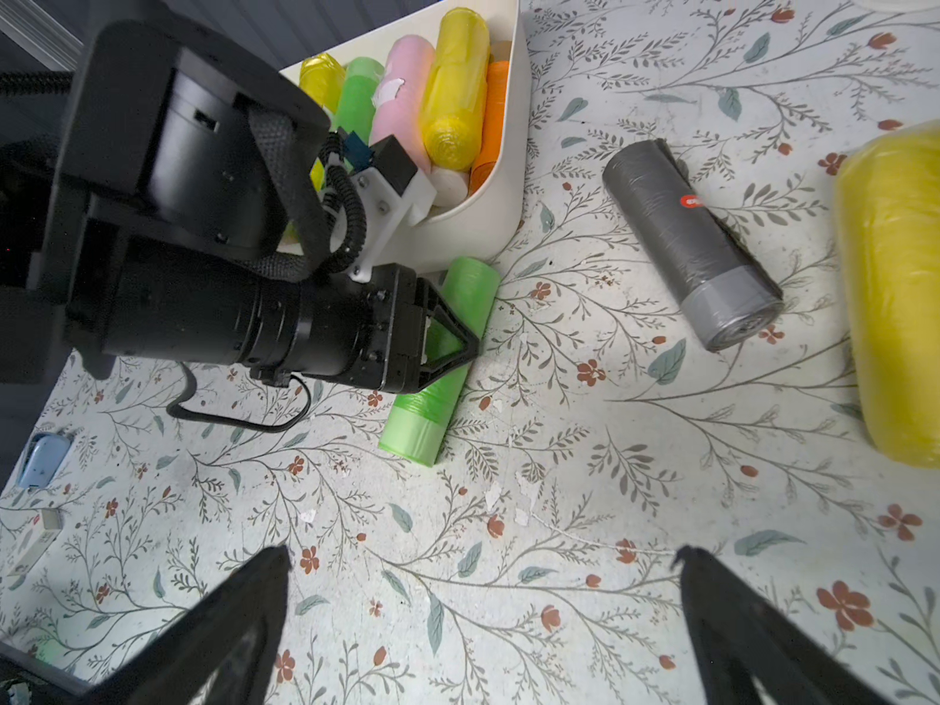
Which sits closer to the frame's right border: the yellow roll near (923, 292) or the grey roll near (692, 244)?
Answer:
the yellow roll
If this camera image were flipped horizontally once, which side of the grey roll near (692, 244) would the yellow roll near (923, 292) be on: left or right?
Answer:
left
